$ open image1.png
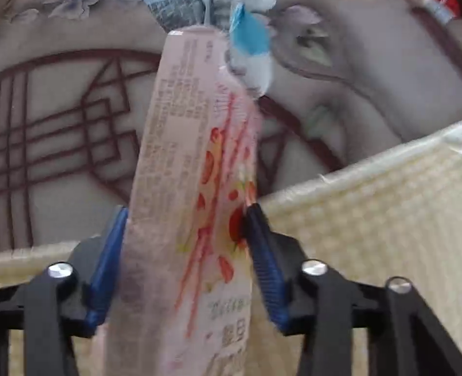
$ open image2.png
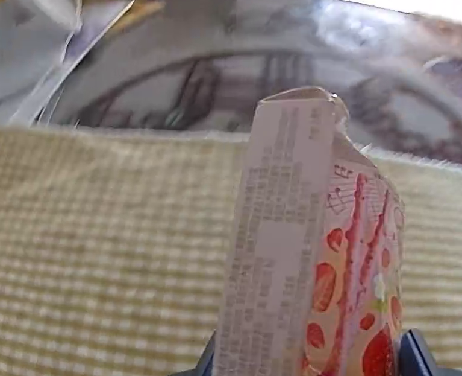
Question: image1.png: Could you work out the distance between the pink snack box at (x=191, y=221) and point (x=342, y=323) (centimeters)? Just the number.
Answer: 5.8

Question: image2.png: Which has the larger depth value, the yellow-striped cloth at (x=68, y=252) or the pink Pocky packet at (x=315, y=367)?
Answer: yellow-striped cloth

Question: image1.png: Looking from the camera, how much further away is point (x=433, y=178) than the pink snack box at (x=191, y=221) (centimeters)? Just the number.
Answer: 7.1

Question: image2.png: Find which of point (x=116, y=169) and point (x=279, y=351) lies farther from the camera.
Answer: point (x=116, y=169)

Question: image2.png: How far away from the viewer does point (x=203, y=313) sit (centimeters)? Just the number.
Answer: 20.1

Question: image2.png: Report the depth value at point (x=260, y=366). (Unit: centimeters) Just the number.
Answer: 7.9

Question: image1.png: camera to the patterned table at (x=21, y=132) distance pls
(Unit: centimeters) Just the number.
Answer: 16.4

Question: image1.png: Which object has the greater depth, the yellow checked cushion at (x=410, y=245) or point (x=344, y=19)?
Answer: point (x=344, y=19)

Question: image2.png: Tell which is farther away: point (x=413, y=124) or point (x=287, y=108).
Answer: point (x=413, y=124)

